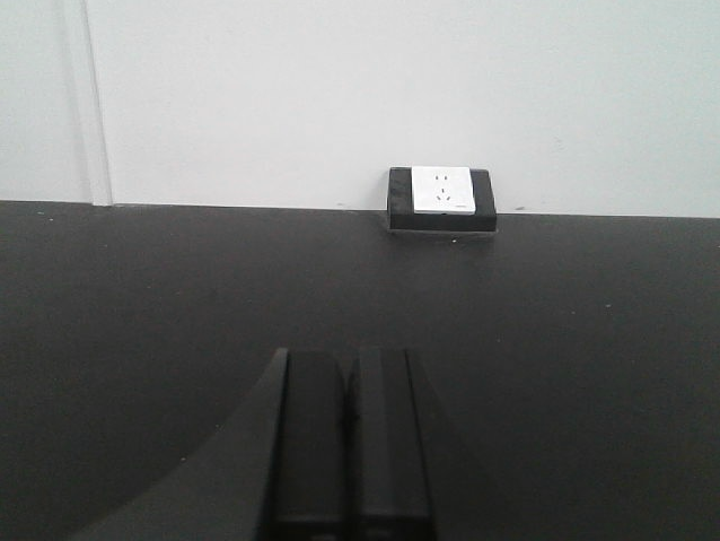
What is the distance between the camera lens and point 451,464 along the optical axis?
8.4 cm

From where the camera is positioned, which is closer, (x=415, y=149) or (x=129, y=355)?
(x=129, y=355)

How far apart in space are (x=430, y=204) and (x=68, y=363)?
0.481 metres

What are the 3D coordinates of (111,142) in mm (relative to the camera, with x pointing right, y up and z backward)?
(-352, 181, -780)

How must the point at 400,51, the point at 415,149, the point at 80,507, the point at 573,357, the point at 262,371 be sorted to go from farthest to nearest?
the point at 415,149
the point at 400,51
the point at 573,357
the point at 262,371
the point at 80,507

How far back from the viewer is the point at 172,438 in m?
0.368

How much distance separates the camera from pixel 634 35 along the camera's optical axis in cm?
73.6

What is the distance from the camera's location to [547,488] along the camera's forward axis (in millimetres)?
344

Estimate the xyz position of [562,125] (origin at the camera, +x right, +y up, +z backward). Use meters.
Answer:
(0.284, 0.203, -0.786)

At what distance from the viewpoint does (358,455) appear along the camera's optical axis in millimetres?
86

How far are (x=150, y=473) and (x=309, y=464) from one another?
295 mm

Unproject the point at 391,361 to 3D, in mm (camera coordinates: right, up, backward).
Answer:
(6, -18, -110)

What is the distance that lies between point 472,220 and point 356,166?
0.611 ft

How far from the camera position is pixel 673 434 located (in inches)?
15.47

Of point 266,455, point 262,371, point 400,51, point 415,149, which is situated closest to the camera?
point 266,455

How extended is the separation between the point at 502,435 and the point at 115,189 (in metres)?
0.662

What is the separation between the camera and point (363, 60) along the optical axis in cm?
74.3

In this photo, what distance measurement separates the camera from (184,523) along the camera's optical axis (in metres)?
0.066

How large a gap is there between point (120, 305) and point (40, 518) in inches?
10.00

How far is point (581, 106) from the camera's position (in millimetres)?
775

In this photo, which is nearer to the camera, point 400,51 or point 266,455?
point 266,455

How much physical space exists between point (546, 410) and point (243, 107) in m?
0.566

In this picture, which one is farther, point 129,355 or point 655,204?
point 655,204
